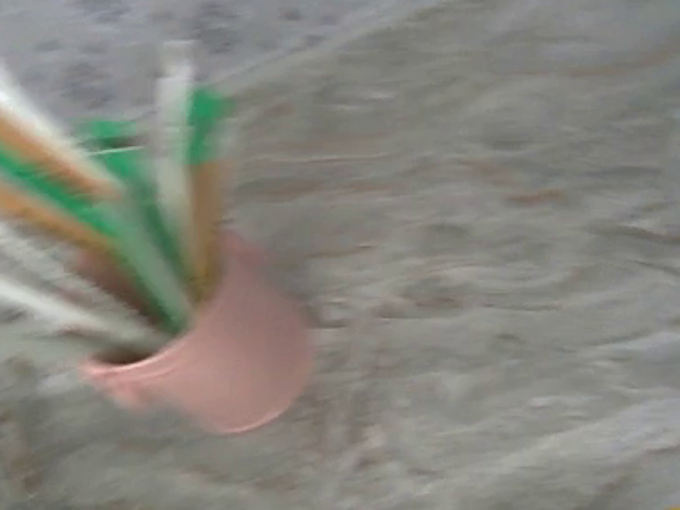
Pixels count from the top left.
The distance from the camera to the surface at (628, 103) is 429 millimeters.
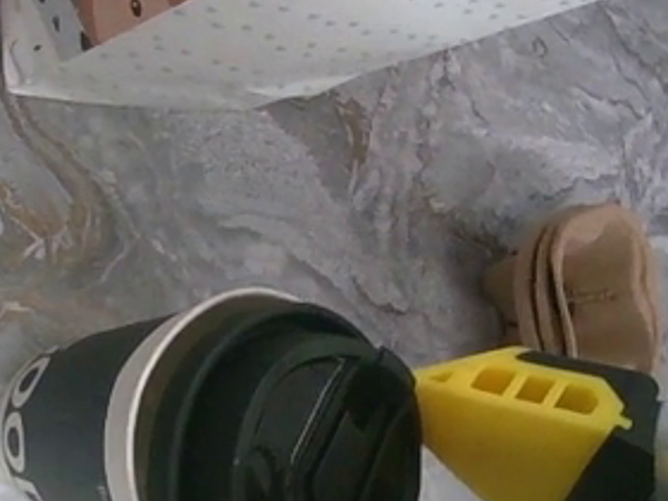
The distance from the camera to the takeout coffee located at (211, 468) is 222 millimeters.
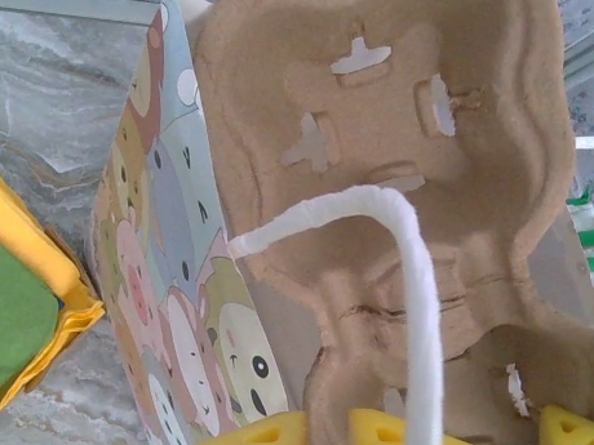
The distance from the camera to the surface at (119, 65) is 412 millimeters.
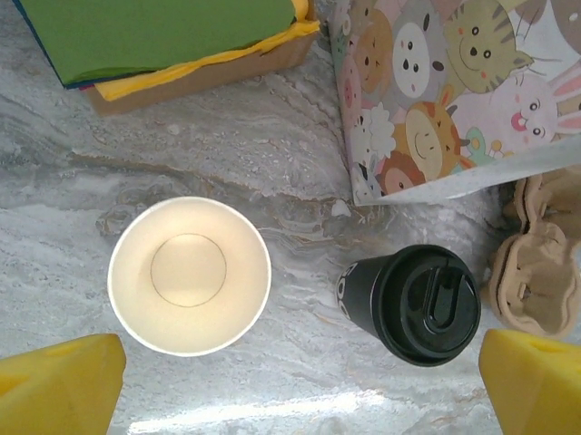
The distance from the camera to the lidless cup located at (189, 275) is 297 millimeters.
